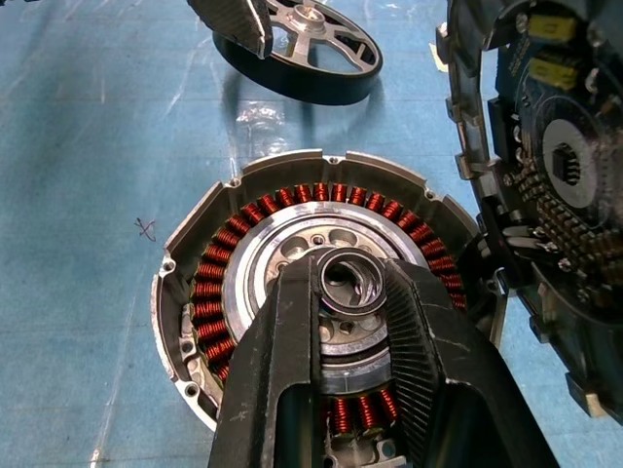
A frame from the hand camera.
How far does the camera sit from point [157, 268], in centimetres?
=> 13.6 centimetres.
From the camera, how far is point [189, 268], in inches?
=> 4.3 inches.
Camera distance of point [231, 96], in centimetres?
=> 19.1 centimetres.
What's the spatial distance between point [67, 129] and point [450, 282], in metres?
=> 0.175 metres.
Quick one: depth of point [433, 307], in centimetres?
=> 7.3 centimetres.
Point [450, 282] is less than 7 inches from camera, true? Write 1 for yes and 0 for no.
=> 1
